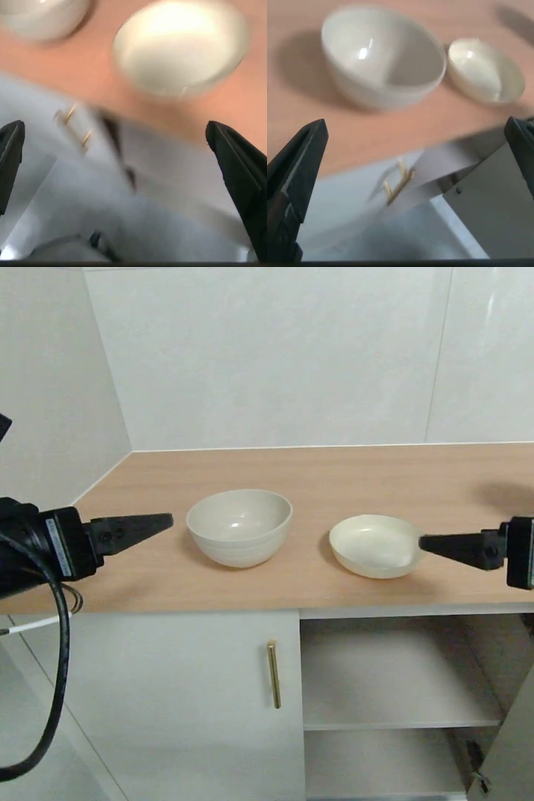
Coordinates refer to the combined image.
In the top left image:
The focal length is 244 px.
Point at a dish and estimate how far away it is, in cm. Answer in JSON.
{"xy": [182, 44], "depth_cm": 30.5}
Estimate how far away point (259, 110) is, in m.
0.24
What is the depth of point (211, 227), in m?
0.84
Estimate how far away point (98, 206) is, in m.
1.00
